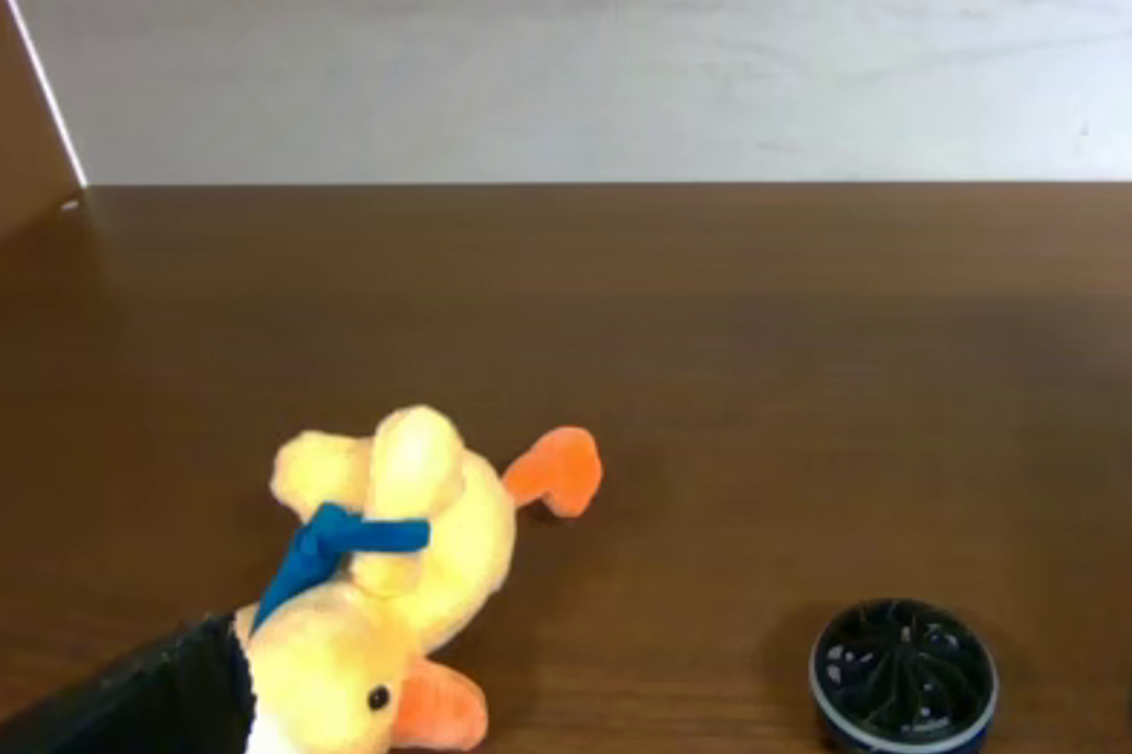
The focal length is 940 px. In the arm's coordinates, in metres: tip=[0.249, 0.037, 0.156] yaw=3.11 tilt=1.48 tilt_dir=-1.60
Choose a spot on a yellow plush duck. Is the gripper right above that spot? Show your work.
Yellow plush duck: at (399, 501)
Going straight down, the gripper lands: below the image
Gap right in the image ≈ -0.092 m
Gap up in the image ≈ 0.146 m
Image right, in the arm's axes = (cos(yaw), sin(yaw)) = (cos(3.11), sin(3.11)) = (-1.000, 0.032)
Image up, in the arm's axes = (-sin(yaw), cos(yaw)) = (-0.032, -1.000)
Move = gap right × image right + gap up × image up = -0.092 × (-1.000, 0.032) + 0.146 × (-0.032, -1.000) = (0.087, -0.149) m
Goal = tip + move = (0.249, 0.037) + (0.087, -0.149) = (0.336, -0.112) m
Distance to move = √(0.087² + (-0.149)²) = 0.173 m
Lined up (within 0.02 m)? 0.173 ≥ 0.02, so no
